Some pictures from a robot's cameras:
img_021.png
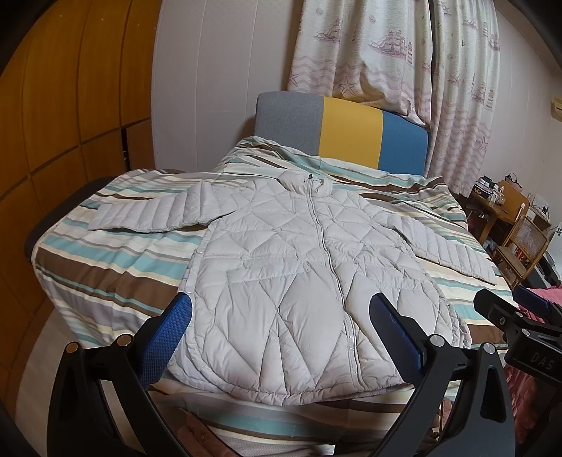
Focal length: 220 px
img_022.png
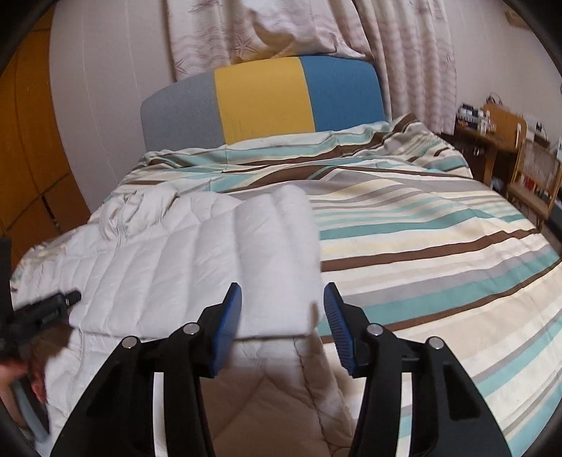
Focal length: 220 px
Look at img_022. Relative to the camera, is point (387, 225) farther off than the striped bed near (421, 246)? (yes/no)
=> yes
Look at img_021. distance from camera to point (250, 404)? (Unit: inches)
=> 8.9 inches
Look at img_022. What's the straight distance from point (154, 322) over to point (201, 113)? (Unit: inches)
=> 34.5 inches
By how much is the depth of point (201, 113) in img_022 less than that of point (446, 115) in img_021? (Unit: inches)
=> 9.0 inches
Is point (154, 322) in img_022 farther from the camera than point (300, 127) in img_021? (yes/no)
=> no
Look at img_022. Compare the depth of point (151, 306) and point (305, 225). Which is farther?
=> point (305, 225)
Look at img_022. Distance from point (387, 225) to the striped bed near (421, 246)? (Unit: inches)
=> 2.2 inches
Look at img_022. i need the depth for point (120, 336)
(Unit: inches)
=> 5.5 inches
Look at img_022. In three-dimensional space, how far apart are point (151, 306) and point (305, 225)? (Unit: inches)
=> 6.9 inches
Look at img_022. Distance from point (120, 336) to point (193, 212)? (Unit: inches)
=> 7.9 inches
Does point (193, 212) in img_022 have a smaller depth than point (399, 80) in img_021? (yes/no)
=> yes
